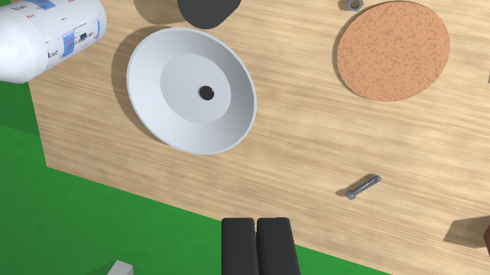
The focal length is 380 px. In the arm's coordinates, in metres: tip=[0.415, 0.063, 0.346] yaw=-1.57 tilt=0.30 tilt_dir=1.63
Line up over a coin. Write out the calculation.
Coin: pixel (206, 92)
Going straight down, the gripper lands at: (328, 7)
Offset right in the picture: about -0.126 m
Offset up in the picture: about -0.106 m
Picture right, in the arm's axes = (cos(yaw), sin(yaw)) = (cos(-1.57), sin(-1.57)) = (0.001, -1.000)
Picture up, in the arm's axes = (-sin(yaw), cos(yaw)) = (1.000, 0.001)
Move = offset right * picture right + offset up * picture up = -0.126 * (0.001, -1.000) + (-0.106) * (1.000, 0.001) = (-0.106, 0.126) m
New position = tip + move = (0.415, 0.063) + (-0.106, 0.126) = (0.309, 0.189) m
Distance to move = sqrt((-0.106)^2 + 0.126^2) = 0.165 m
Already lined up (within 0.02 m)? 0.165 >= 0.02, so no
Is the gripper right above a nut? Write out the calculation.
Nut: pixel (359, 6)
Going straight down, the gripper lands at: (328, 7)
Offset right in the picture: about 0.028 m
Offset up in the picture: about 0.005 m
Picture right, in the arm's axes = (cos(yaw), sin(yaw)) = (cos(-1.57), sin(-1.57)) = (0.001, -1.000)
Picture up, in the arm's axes = (-sin(yaw), cos(yaw)) = (1.000, 0.001)
Move = offset right * picture right + offset up * picture up = 0.028 * (0.001, -1.000) + 0.005 * (1.000, 0.001) = (0.005, -0.028) m
New position = tip + move = (0.415, 0.063) + (0.005, -0.028) = (0.420, 0.035) m
Distance to move = sqrt(0.005^2 + (-0.028)^2) = 0.028 m
Lined up (within 0.02 m)? 0.028 >= 0.02, so no
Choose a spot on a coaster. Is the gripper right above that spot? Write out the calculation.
Coaster: pixel (393, 50)
Going straight down, the gripper lands at: (328, 7)
Offset right in the picture: about 0.067 m
Offset up in the picture: about -0.035 m
Picture right, in the arm's axes = (cos(yaw), sin(yaw)) = (cos(-1.57), sin(-1.57)) = (0.001, -1.000)
Picture up, in the arm's axes = (-sin(yaw), cos(yaw)) = (1.000, 0.001)
Move = offset right * picture right + offset up * picture up = 0.067 * (0.001, -1.000) + (-0.035) * (1.000, 0.001) = (-0.035, -0.067) m
New position = tip + move = (0.415, 0.063) + (-0.035, -0.067) = (0.380, -0.004) m
Distance to move = sqrt((-0.035)^2 + (-0.067)^2) = 0.076 m
Lined up (within 0.02 m)? 0.076 >= 0.02, so no
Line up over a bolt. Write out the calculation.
Bolt: pixel (363, 187)
Going straight down, the gripper lands at: (328, 7)
Offset right in the picture: about 0.072 m
Offset up in the picture: about -0.202 m
Picture right, in the arm's axes = (cos(yaw), sin(yaw)) = (cos(-1.57), sin(-1.57)) = (0.001, -1.000)
Picture up, in the arm's axes = (-sin(yaw), cos(yaw)) = (1.000, 0.001)
Move = offset right * picture right + offset up * picture up = 0.072 * (0.001, -1.000) + (-0.202) * (1.000, 0.001) = (-0.202, -0.072) m
New position = tip + move = (0.415, 0.063) + (-0.202, -0.072) = (0.213, -0.009) m
Distance to move = sqrt((-0.202)^2 + (-0.072)^2) = 0.214 m
Already lined up (within 0.02 m)? 0.214 >= 0.02, so no
